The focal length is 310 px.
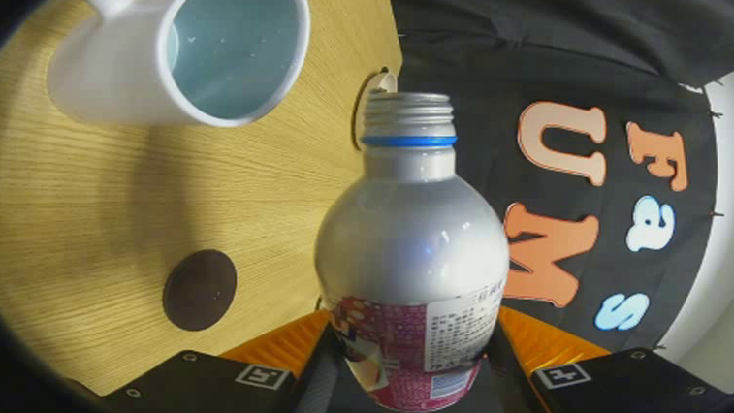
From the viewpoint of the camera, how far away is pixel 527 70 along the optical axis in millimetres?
795

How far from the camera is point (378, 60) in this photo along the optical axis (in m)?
0.66

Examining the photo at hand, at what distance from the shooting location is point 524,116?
2.595ft

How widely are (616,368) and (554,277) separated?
81.6cm

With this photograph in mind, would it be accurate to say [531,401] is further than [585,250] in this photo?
No

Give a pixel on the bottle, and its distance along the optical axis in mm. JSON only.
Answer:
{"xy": [411, 251], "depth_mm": 88}

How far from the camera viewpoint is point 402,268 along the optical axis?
0.288 feet

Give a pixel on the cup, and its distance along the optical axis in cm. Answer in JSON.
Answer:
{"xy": [189, 49], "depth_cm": 13.9}

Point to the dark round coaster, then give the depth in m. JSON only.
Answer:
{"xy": [200, 290], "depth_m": 0.246}

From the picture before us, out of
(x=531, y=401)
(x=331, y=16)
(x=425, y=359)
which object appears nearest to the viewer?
(x=531, y=401)

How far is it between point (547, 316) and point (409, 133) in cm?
87.6

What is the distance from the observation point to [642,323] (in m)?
0.62

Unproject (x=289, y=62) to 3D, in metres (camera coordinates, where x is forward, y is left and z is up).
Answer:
(0.132, 0.040, 0.078)

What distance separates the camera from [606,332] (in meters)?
0.65

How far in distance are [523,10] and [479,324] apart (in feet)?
3.31

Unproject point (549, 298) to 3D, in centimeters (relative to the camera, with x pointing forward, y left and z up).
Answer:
(72.1, -49.1, -30.2)

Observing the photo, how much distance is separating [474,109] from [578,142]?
34.0cm

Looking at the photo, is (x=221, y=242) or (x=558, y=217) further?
(x=558, y=217)

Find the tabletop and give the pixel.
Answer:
[68, 222]

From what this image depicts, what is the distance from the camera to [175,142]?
0.600 ft

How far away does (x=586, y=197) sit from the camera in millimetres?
737
